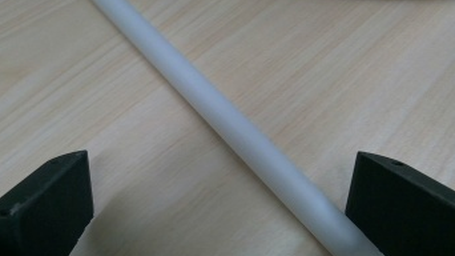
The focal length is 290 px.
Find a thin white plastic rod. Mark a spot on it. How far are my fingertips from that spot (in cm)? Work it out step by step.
Where the fingertips would meet: at (220, 160), depth ≈ 11.2 cm
Thin white plastic rod: at (334, 230), depth ≈ 8.8 cm
Ahead = object depth − fingertip depth = 8.8 − 11.2 = -2.4 cm
Right of the fingertips ≈ 3.3 cm
Down from the fingertips ≈ 2.0 cm
Distance = √(ahead² + right² + down²) = √((-2.4)² + 3.3² + 2.0²) = 4.5 cm
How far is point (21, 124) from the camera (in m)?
0.119
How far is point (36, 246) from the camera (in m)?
0.061
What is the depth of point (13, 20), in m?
0.146
